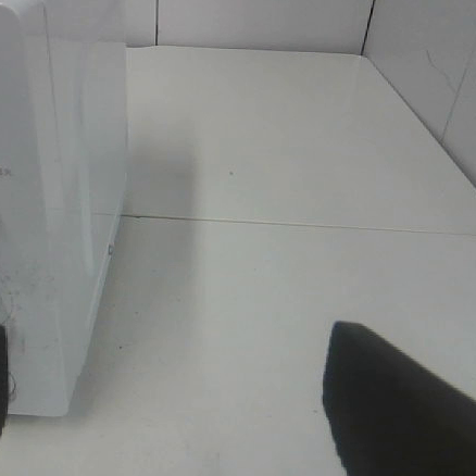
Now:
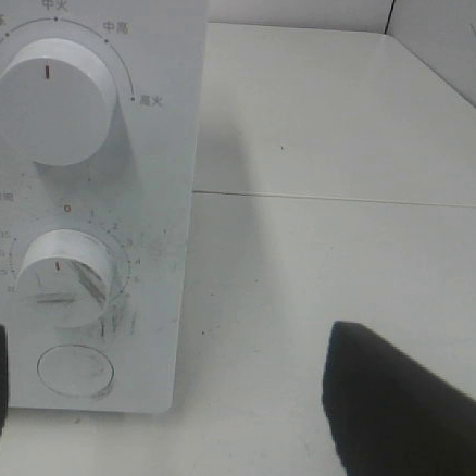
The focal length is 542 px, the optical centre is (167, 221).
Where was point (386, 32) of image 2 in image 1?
[362, 53]
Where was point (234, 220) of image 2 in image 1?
[172, 243]
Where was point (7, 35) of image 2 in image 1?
out of view
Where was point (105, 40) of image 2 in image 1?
out of view
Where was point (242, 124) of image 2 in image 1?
[201, 150]
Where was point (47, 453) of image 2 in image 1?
out of view
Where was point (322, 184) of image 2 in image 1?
[261, 208]
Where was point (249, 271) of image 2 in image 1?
[174, 291]
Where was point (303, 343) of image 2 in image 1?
[207, 357]
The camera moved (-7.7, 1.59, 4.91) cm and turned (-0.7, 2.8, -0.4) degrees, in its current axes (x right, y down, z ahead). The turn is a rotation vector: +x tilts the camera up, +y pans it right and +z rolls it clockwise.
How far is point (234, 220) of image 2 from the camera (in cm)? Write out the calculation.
In image 1: (172, 243)
Lens distortion: small
Without the rotation = (172, 243) rotated by (0.7, -2.8, 0.4) degrees = (145, 236)
Shift in x = 145 - 234 = -89 px
Pixels from centre = 145 - 167 = -22 px
Depth = (focal length · move right - pixels from centre · move ahead) / shift = (542 · (-7.7) - (-22) · 4.91) / (-89) = (-4173.4 - (-108.02)) / (-89) = -4065.38 / (-89) = 45.7 cm
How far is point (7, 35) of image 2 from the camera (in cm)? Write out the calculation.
In image 1: out of view, so can't triangulate
Depth by eye ≈ 17.3 cm
